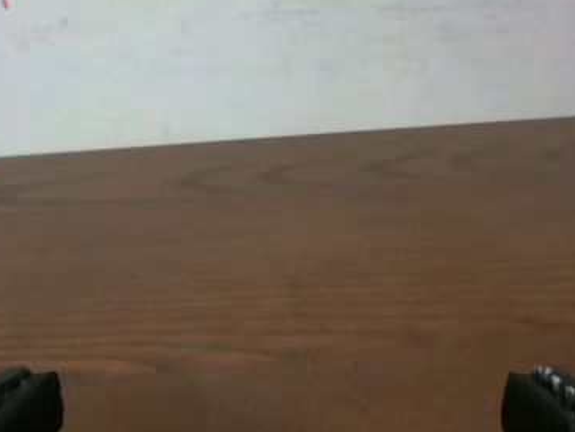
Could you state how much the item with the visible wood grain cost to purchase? Its purchase cost cannot be determined from the photo.
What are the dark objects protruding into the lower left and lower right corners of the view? The tips of the gripper's fingers
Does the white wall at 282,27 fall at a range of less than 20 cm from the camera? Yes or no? no
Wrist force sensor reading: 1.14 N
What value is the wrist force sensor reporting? 1.14 N
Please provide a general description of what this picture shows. The picture shows a brown wood-grain surface beneath a pale, faintly marked area, with dark gripper tips visible at the two lower corners.
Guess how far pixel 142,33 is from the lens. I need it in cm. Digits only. 53.6
